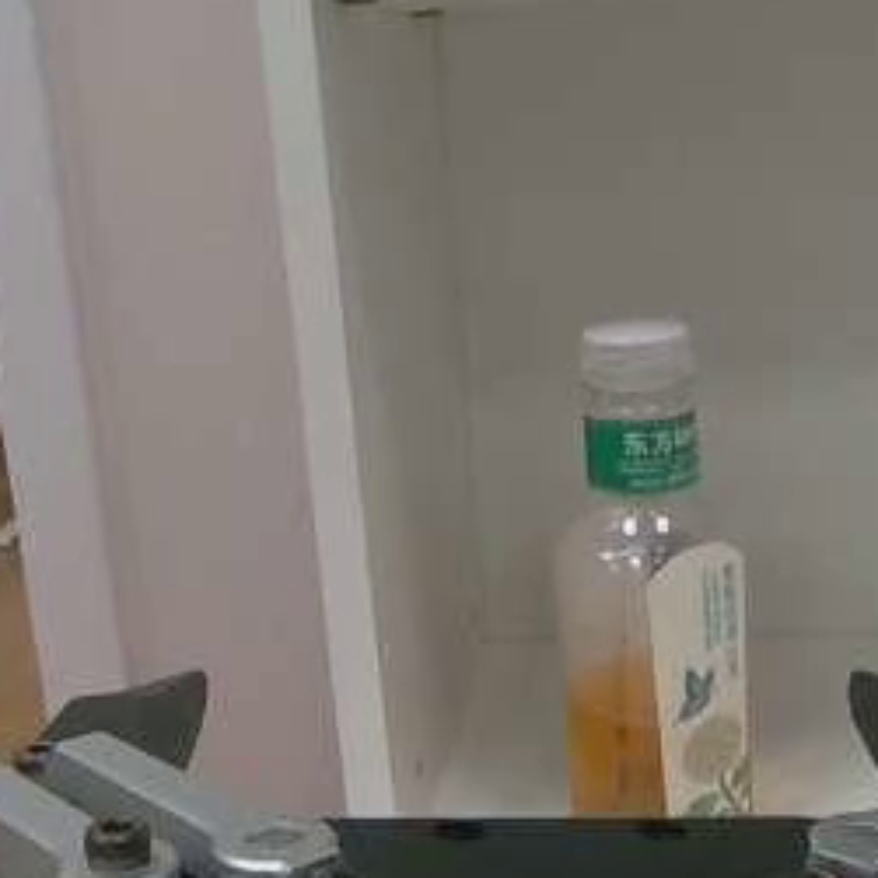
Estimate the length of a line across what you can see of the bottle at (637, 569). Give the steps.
Actual size ≈ 6.6 cm
Edge pixels: (559, 573), (741, 564)
Apparent size = √((741 − 559)² + (573 − 564)²) = 182 px
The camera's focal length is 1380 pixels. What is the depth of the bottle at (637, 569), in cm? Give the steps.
Distance = focal length × actual size / apparent size = 1380 × 6.6 / 182 = 50.0 cm
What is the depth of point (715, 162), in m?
0.667
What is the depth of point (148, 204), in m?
0.732
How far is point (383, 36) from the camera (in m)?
0.554
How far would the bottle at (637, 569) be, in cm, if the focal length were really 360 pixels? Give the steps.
Distance = focal length × actual size / apparent size = 360 × 6.6 / 182 = 13.1 cm
